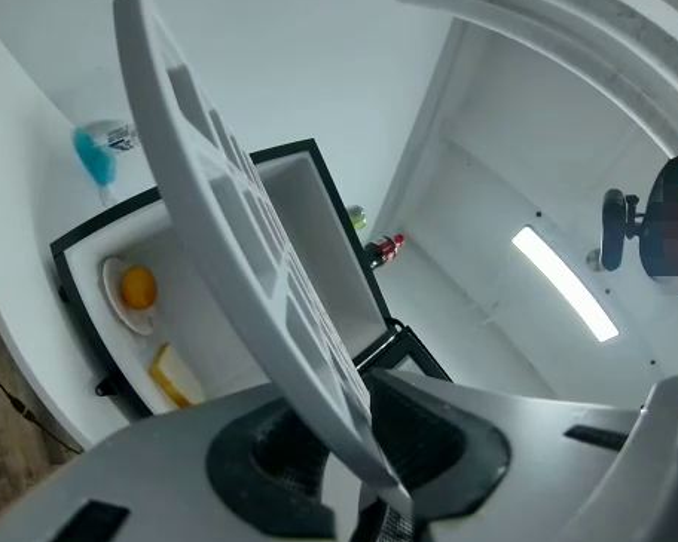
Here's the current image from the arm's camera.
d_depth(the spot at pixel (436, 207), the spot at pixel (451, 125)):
2.5 feet
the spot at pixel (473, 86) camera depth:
4.6 feet
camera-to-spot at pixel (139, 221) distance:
0.9 feet
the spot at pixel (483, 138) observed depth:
5.2 feet
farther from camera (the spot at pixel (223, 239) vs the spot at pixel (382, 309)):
the spot at pixel (382, 309)
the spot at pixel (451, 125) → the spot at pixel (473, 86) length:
1.4 feet
